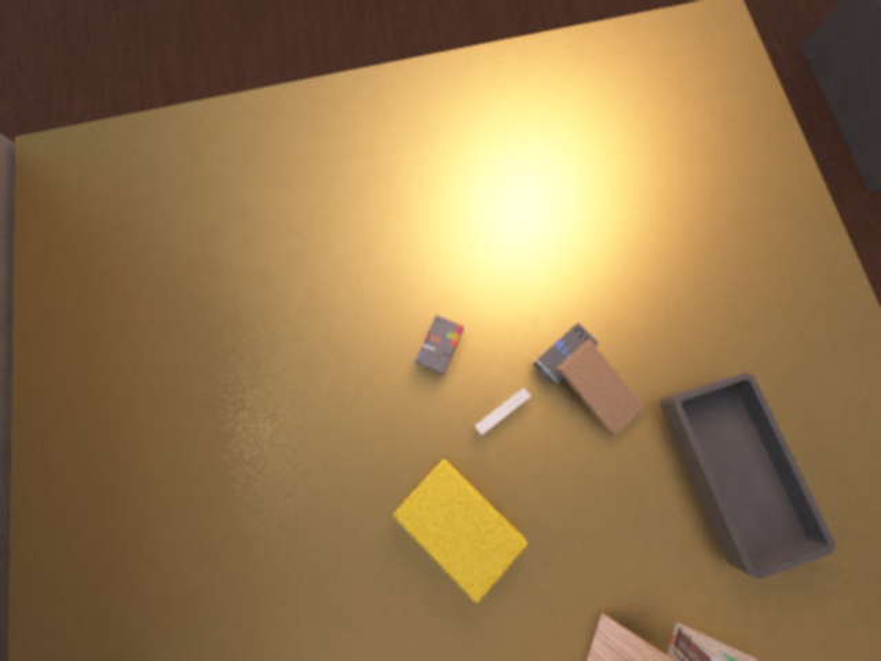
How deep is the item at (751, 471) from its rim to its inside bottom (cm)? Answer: 2.5 cm
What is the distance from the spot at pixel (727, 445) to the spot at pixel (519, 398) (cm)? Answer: 22.0 cm
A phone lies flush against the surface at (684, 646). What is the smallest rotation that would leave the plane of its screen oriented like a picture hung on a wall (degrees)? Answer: 0 degrees
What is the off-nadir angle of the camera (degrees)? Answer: 12 degrees
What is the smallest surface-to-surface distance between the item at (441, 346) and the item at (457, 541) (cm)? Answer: 8.8 cm
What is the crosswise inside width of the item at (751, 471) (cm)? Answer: 7.5 cm
